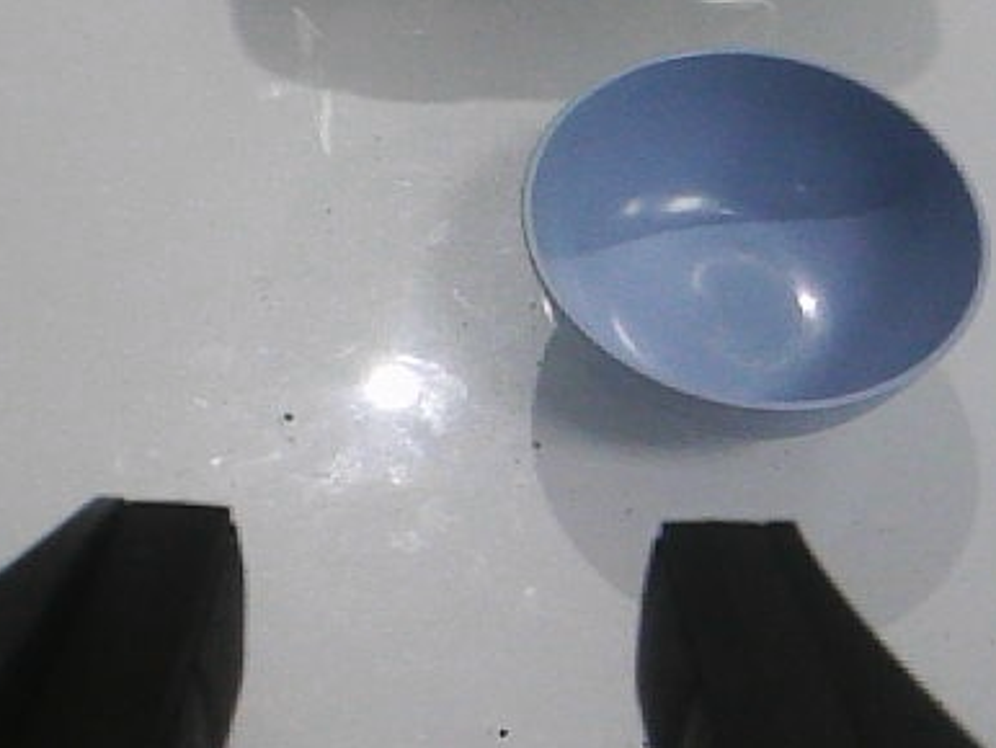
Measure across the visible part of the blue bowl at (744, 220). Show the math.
Real size ≈ 13.2 cm
Edge pixels: (550, 128), (959, 332)
Size in the image = sqrt((959 - 550)^2 + (332 - 128)^2) = 457 px
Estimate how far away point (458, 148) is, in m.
0.463
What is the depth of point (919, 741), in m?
0.085
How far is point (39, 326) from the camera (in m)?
0.418
